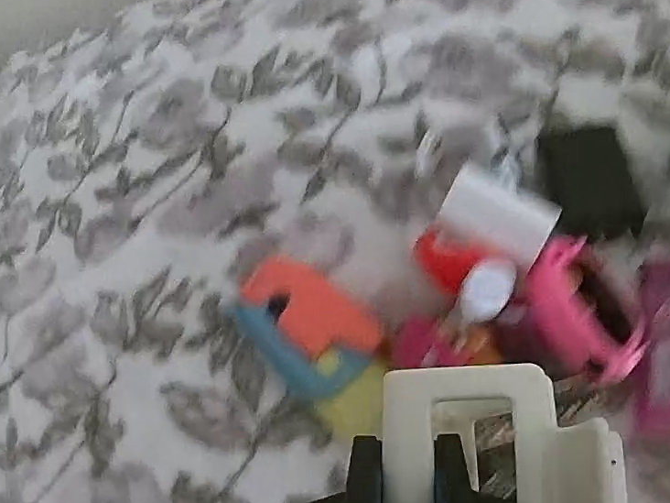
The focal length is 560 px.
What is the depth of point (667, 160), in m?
0.268
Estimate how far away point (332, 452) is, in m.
0.238
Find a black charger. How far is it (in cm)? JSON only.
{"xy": [589, 183], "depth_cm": 24.0}
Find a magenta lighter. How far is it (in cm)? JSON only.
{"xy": [663, 357], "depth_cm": 21.5}
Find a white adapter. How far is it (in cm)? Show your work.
Pixel: (498, 220)
Edges: (448, 191), (546, 242)
Size in pixels = sqrt((546 - 448)^2 + (242 - 191)^2) = 110 px
True size: about 4.2 cm
Distance from the camera = focal length * true size / size in pixels = 560 * 4.2 / 110 = 21.4 cm
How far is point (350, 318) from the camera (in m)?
0.244
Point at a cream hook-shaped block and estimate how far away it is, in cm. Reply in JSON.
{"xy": [493, 440], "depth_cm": 11.3}
